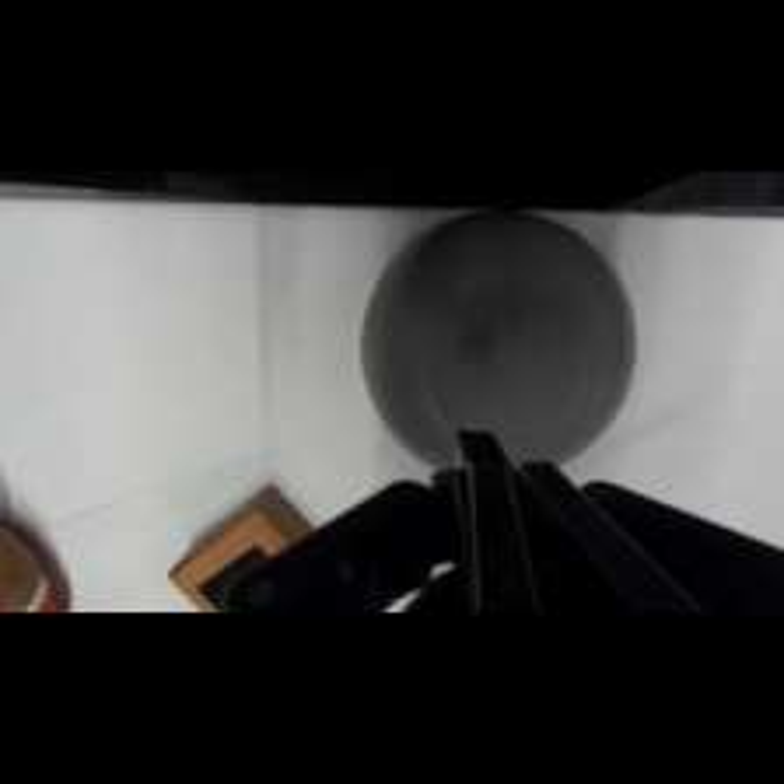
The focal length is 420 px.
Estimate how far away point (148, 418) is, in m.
0.306
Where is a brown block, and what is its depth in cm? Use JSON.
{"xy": [267, 526], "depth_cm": 28.4}
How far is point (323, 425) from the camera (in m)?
0.300
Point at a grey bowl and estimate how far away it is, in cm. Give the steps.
Position in the image: (512, 327)
Edge pixels: (364, 344), (634, 336)
Apparent span = √((634 − 364)² + (344 − 336)²) = 270 px
Real span ≈ 15.2 cm
Distance = focal length × real span ÷ apparent span = 420 × 15.2 ÷ 270 = 23.6 cm
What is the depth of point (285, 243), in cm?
27.3
